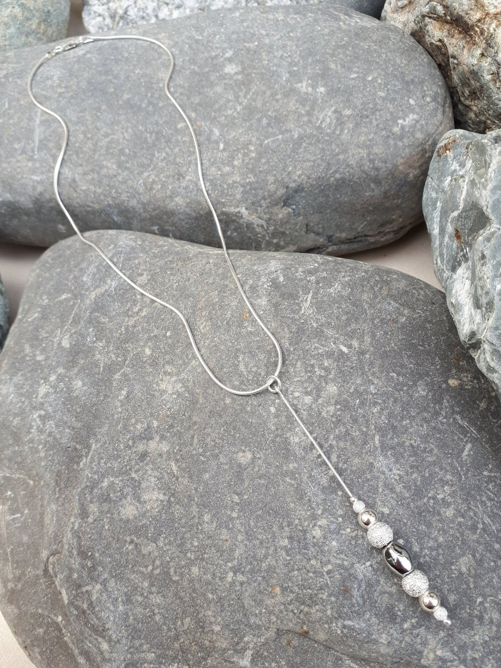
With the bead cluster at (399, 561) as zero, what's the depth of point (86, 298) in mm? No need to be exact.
~65 mm
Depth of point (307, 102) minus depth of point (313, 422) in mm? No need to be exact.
~72 mm
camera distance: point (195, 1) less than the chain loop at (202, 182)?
no
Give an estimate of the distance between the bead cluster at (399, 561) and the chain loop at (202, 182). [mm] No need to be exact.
~169 mm
